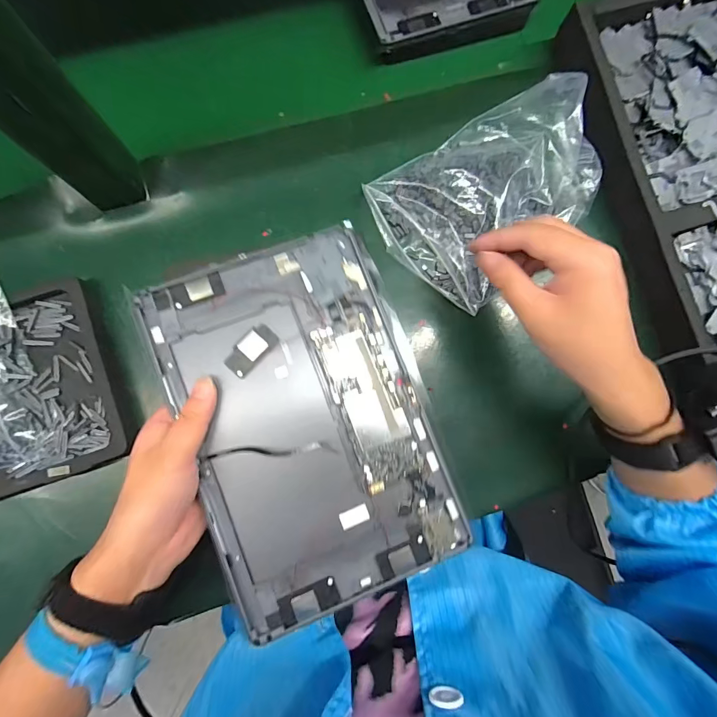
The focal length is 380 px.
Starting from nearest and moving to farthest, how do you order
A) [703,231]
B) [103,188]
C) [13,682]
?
[13,682] < [103,188] < [703,231]

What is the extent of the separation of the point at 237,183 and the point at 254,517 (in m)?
0.284

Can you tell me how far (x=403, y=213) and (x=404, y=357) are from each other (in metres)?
0.145

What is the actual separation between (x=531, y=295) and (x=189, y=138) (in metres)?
0.324

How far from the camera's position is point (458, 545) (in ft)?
0.896

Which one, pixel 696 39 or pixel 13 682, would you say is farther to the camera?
pixel 696 39

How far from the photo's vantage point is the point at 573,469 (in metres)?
0.339

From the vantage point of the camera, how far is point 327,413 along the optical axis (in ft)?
0.916

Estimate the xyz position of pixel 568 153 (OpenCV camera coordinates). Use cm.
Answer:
(17.7, -17.2, 32.0)

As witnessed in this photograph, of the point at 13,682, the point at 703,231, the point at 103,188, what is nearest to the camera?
the point at 13,682

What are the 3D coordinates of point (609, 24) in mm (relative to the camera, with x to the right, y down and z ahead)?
(231, -307, 350)

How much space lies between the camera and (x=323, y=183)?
34.8cm

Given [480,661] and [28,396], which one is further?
[28,396]

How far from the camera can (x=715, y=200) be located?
333mm

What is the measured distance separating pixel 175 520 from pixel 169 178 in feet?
0.932

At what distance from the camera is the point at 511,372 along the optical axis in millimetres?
357

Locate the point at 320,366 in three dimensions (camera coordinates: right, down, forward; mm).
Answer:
(-28, 6, 281)

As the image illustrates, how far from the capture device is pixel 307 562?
0.876 feet

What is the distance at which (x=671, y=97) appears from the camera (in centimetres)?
33.8

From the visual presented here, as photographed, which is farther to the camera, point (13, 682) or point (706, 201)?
point (706, 201)

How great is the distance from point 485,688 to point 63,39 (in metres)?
0.715

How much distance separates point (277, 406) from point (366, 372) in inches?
2.75

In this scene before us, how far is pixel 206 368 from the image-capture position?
27.1 cm
